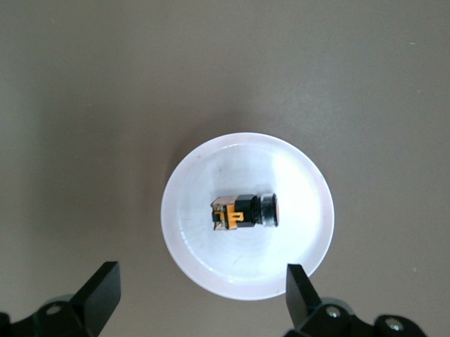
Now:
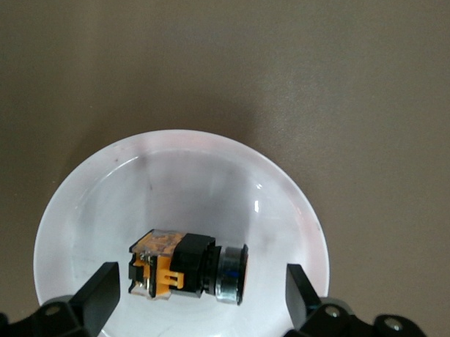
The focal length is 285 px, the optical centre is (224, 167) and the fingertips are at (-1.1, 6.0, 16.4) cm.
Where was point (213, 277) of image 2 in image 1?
[259, 211]
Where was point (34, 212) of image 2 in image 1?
[154, 194]
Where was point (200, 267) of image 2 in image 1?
[251, 208]
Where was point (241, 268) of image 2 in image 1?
[274, 205]
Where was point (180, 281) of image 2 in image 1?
[241, 217]
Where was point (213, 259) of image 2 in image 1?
[257, 203]
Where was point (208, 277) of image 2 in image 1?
[256, 212]
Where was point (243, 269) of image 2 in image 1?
[275, 206]
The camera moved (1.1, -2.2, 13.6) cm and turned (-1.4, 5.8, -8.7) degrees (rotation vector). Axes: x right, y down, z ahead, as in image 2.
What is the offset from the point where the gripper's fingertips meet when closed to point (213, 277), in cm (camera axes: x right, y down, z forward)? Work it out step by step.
In image 1: (259, 211)
Lens distortion: small
Without the rotation = (259, 211) rotated by (1.4, -5.8, 8.7) degrees = (224, 206)
Shift in y = 206 - 277 = -71 px
Pixels from centre = 206 - 167 = 39 px
Depth = (focal length * move down - pixels from centre * move ahead) / shift = (285 * (-2.2) - 39 * 13.6) / (-71) = (-627 - 530.4) / (-71) = -1157.4 / (-71) = 16.3 cm
Right of the camera = (x - centre x) * depth / focal length = (213 - 224) * 16.3 / 285 = -0.6 cm
Down from the camera = (y - centre y) * depth / focal length = (277 - 167) * 16.3 / 285 = 6.3 cm
Offset = (right, down, depth) - fingertips = (-0.6, 6.3, 16.3) - (-1.1, 6.0, 16.4) = (0.5, 0.3, -0.1) cm
Between the fingers? yes
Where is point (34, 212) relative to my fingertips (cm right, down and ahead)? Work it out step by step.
In image 1: (154, 194)
Lens distortion: small
Without the rotation = (154, 194) rotated by (1.4, -5.8, 8.7) degrees = (120, 174)
Shift in x = 120 - 34 = 86 px
Pixels from centre = 120 - 224 = -104 px
Depth = (focal length * move right - pixels from centre * move ahead) / shift = (285 * 1.1 - (-104) * 13.6) / 86 = (313.5 - (-1414.4)) / 86 = 1727.9 / 86 = 20.1 cm
Right of the camera: about -13.7 cm
Down from the camera: about 3.2 cm
Offset = (right, down, depth) - fingertips = (-13.7, 3.2, 20.1) - (-1.1, 6.0, 16.4) = (-12.6, -2.8, 3.7) cm
Between the fingers? no
